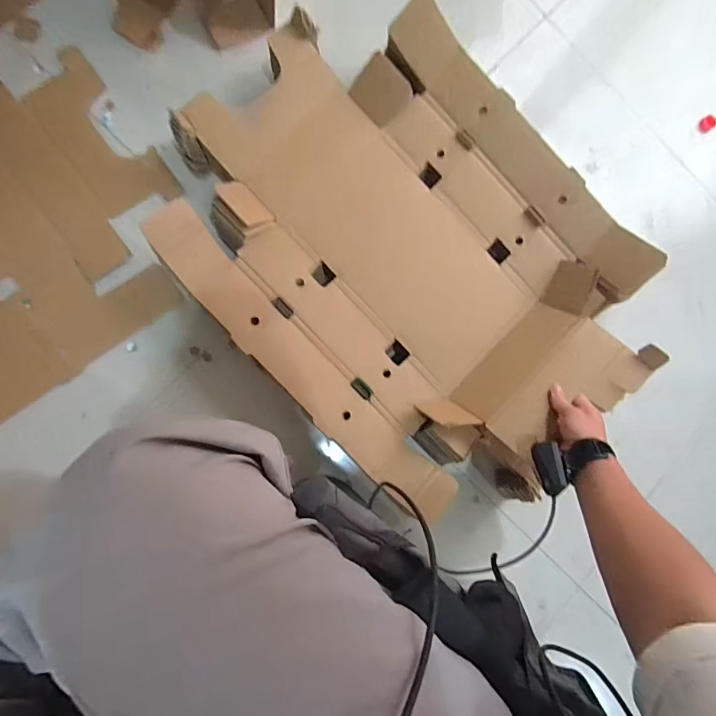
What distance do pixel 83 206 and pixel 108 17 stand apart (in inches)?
13.66

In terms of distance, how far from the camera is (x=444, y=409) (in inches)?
28.20

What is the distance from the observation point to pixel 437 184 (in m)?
0.814

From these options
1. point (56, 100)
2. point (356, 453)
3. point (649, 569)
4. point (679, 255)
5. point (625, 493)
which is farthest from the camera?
point (679, 255)

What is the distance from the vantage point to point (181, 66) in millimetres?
855

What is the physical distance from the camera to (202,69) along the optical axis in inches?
34.06

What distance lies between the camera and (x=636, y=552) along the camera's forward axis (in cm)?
48.2

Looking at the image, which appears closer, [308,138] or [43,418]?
[43,418]

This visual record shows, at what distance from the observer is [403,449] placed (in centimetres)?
72.1

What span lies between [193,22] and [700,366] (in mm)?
1392

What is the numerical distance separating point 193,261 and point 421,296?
38.6cm

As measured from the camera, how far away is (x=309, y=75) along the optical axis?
2.592 feet

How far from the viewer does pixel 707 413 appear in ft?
4.322

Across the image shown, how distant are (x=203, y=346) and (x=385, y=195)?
1.349ft

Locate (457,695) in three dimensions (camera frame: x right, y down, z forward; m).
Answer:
(0.065, 0.222, 0.292)

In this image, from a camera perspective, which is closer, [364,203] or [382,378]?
[382,378]

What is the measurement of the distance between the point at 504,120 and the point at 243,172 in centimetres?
45.5

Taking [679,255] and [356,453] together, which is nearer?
[356,453]

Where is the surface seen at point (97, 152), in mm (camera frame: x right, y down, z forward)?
(-449, -352, 803)

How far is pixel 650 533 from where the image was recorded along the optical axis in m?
0.486

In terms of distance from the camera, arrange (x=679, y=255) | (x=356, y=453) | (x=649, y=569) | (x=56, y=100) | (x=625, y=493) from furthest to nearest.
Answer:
1. (x=679, y=255)
2. (x=56, y=100)
3. (x=356, y=453)
4. (x=625, y=493)
5. (x=649, y=569)

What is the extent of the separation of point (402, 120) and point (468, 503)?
0.690 meters

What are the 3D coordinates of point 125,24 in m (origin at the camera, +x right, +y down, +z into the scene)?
(-0.412, -0.588, 0.837)
